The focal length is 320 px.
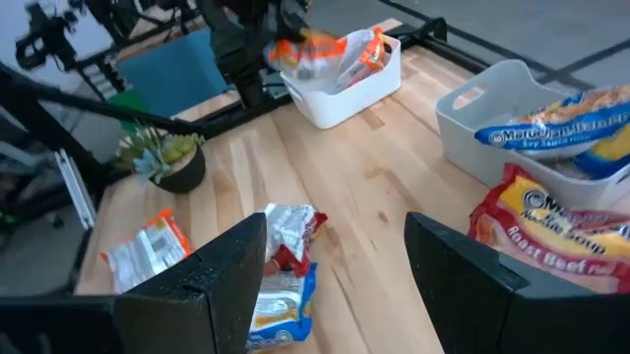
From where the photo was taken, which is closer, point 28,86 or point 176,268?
point 176,268

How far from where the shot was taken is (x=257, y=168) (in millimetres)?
540

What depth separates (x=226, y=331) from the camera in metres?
0.070

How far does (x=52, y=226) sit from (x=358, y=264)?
2.619 m

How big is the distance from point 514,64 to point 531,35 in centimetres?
228.3

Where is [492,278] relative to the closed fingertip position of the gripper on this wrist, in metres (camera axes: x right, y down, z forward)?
(0.025, 0.002, -0.046)

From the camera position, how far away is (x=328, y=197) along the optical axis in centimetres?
44.5

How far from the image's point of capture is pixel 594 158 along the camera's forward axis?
0.286 metres

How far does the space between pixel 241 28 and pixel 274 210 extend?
35.2 centimetres

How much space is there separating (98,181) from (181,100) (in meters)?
1.007

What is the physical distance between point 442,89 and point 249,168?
353 millimetres

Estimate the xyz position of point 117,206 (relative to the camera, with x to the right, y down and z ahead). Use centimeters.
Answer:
(-36.0, 5.3, 58.6)

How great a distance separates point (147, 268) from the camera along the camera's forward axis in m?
0.411

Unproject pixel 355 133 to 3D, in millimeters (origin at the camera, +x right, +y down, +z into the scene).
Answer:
(71, -74, 528)

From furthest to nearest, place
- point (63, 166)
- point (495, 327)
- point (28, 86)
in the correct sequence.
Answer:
point (63, 166)
point (28, 86)
point (495, 327)

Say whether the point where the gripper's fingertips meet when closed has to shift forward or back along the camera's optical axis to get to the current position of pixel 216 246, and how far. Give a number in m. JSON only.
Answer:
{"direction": "back", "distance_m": 0.029}

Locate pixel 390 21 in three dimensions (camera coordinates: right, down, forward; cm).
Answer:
(19.6, -39.7, 80.4)

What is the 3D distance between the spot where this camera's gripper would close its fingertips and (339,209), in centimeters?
31.6

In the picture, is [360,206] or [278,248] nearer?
[278,248]

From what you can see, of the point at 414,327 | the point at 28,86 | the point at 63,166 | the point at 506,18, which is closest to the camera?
the point at 414,327

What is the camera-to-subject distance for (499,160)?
337 millimetres

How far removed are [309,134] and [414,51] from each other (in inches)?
11.73

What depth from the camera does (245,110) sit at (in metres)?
0.655

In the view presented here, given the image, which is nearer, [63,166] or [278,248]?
[278,248]

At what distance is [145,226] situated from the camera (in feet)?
1.615

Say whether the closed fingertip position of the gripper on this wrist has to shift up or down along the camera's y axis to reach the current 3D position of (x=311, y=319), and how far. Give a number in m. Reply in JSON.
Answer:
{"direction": "down", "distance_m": 0.117}

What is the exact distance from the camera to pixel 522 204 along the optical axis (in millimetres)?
281
